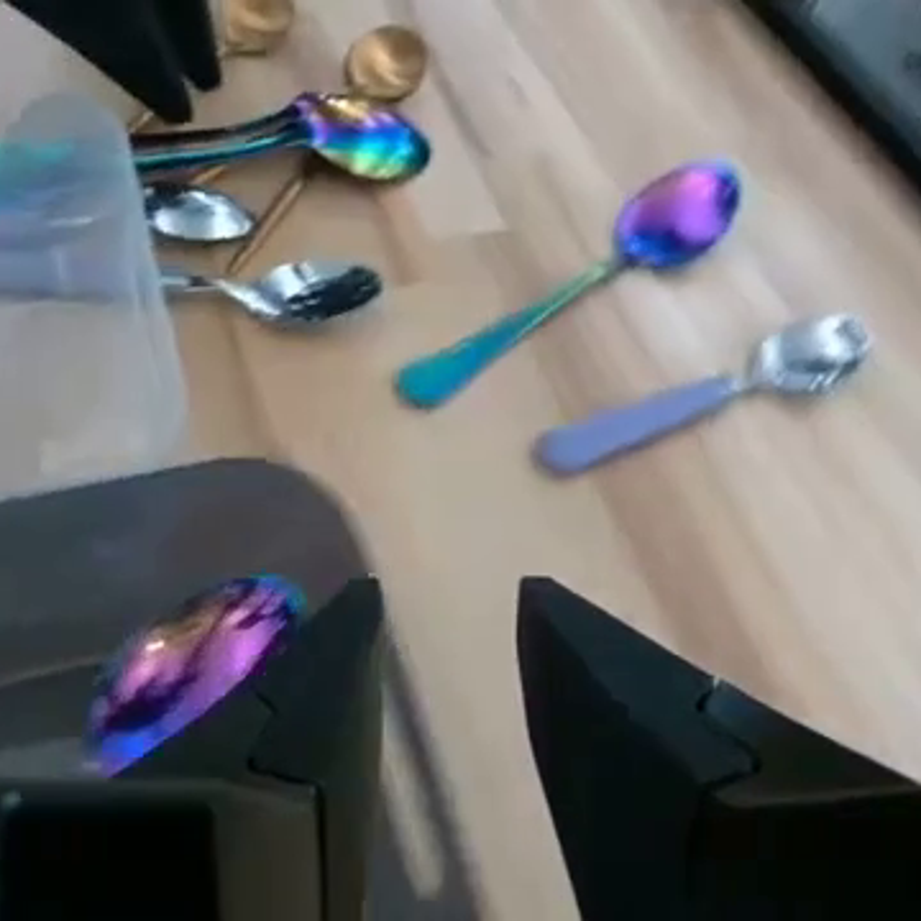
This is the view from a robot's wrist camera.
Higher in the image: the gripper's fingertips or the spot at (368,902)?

the gripper's fingertips

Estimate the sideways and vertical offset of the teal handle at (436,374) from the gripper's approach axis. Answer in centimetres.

1.0 centimetres to the right, then 2.3 centimetres down

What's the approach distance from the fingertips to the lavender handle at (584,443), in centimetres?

19.3 centimetres

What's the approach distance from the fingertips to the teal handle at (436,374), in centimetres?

21.2 centimetres

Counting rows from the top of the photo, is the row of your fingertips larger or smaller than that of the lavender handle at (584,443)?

larger

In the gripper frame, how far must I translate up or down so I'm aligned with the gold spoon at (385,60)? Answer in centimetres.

9.9 centimetres up

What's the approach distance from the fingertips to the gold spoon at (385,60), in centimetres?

34.7 centimetres

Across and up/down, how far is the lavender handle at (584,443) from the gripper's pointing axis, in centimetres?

6.4 centimetres to the right, then 4.4 centimetres down

